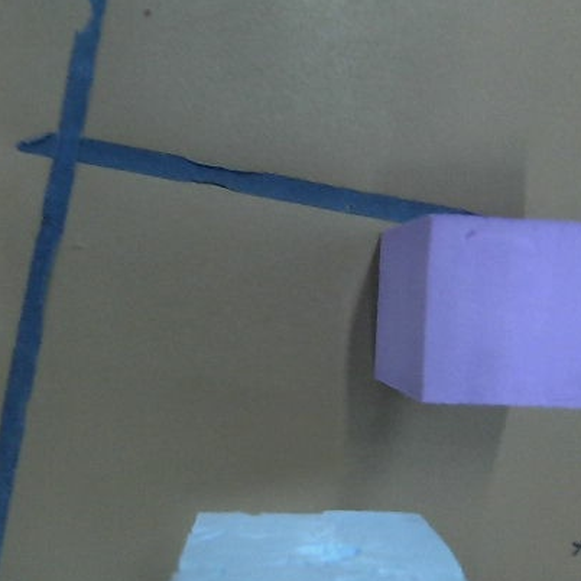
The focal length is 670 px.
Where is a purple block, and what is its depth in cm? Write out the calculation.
Position in the image: (493, 310)
Edges: (489, 404), (498, 219)
Span in the image = sqrt((498 - 489)^2 + (404 - 219)^2) = 185 px
Actual span ≈ 5.8 cm
Distance = focal length * actual span / span in the image = 670 * 5.8 / 185 = 21.0 cm
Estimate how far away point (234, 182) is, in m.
0.263
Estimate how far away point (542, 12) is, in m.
0.272
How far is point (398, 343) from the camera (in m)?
0.238
